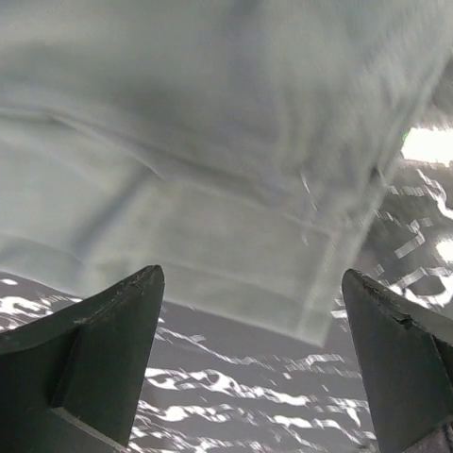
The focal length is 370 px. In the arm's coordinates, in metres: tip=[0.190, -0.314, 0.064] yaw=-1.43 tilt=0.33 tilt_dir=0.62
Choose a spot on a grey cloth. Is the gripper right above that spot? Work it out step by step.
Grey cloth: at (213, 141)
Going straight down, the gripper lands at: (270, 212)
Gap right in the image ≈ -0.029 m
Gap up in the image ≈ 0.036 m
Image right, in the arm's axes = (cos(yaw), sin(yaw)) = (cos(-1.43), sin(-1.43)) = (0.140, -0.990)
Image up, in the arm's axes = (-sin(yaw), cos(yaw)) = (0.990, 0.140)
Move = gap right × image right + gap up × image up = -0.029 × (0.140, -0.990) + 0.036 × (0.990, 0.140) = (0.032, 0.034) m
Goal = tip + move = (0.190, -0.314) + (0.032, 0.034) = (0.222, -0.280) m
Distance to move = √(0.032² + 0.034²) = 0.047 m
Lined up (within 0.02 m)? 0.047 ≥ 0.02, so no
